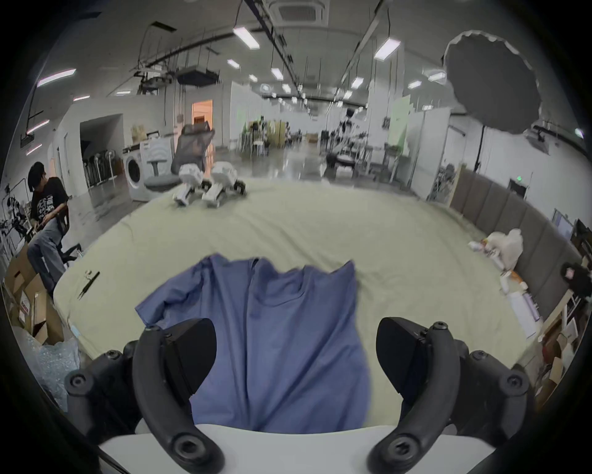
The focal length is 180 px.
Q1. depth of the surface at (343, 164)
A: 50.3ft
B: 5.8ft
C: 24.5ft
D: 12.0ft
A1. D: 12.0ft

Q2. Which object lies further away from the lens, the surface at (226, 158) or the surface at (372, 257)?
A: the surface at (226, 158)
B: the surface at (372, 257)
A2. A: the surface at (226, 158)

Q3. From this vantage point, how far off is the surface at (223, 374)?
A: 0.2ft
B: 0.4ft
C: 0.1ft
D: 0.6ft
A3. D: 0.6ft

